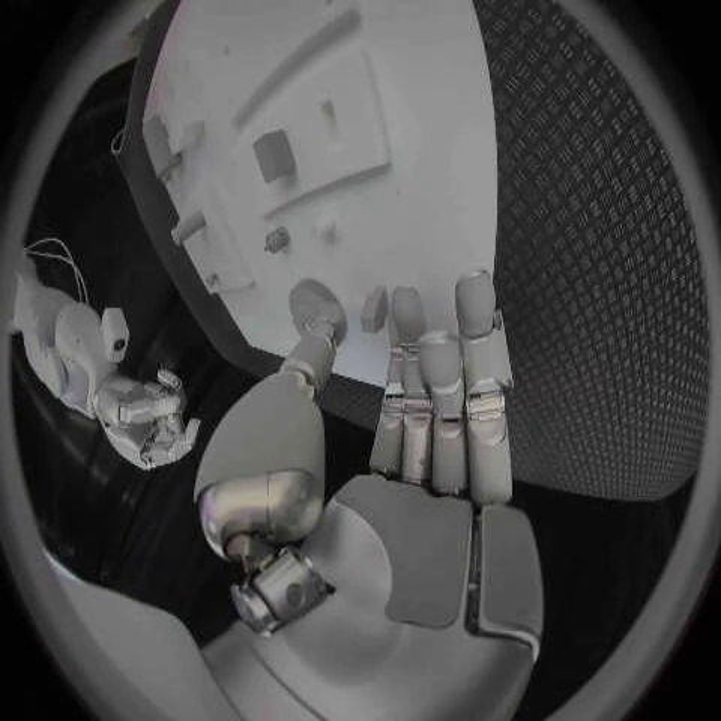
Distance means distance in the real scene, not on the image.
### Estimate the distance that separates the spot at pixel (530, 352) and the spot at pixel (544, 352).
About 0.010 m.

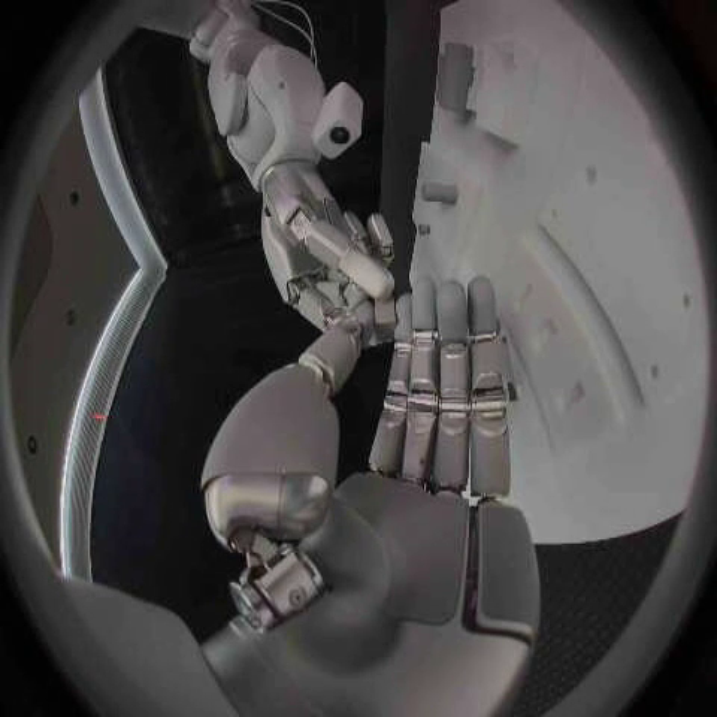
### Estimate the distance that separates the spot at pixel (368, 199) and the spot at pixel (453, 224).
About 1.157 m.

